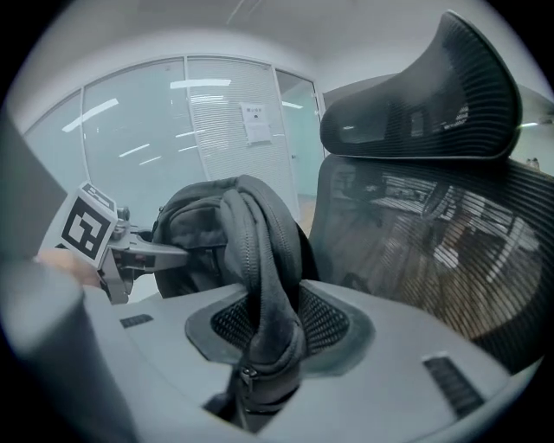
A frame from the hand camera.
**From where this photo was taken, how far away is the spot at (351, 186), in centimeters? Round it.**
Around 26 centimeters

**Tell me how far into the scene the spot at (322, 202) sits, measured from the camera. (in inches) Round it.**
Around 15 inches

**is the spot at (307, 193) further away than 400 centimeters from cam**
No

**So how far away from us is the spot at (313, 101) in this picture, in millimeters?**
Around 1755 millimeters

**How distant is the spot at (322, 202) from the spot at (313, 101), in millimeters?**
Around 2435 millimeters

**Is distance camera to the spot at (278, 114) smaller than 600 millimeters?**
No

